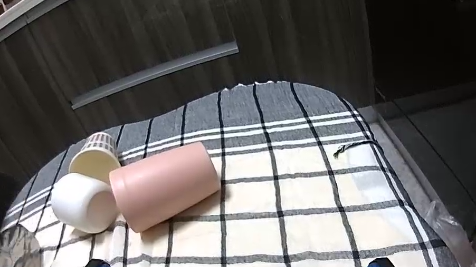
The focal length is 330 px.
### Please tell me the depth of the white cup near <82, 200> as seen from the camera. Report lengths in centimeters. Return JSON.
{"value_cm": 32.8}

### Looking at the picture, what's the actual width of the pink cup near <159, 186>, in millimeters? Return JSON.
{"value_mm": 64}

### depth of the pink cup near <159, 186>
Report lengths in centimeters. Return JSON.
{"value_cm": 31.2}

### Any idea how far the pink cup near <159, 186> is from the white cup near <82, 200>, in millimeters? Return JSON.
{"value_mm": 96}

